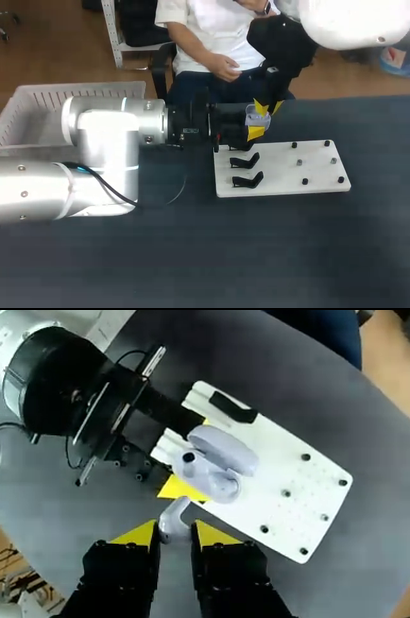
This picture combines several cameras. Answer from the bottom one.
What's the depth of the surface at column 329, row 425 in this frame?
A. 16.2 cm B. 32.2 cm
B.
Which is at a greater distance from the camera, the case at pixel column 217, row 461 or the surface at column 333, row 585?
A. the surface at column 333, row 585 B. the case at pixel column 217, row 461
A.
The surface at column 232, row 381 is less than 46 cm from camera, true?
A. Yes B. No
A.
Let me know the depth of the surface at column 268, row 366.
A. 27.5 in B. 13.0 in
B.
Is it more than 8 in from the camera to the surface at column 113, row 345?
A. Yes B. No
A.
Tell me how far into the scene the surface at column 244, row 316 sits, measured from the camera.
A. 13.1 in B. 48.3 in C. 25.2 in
A.
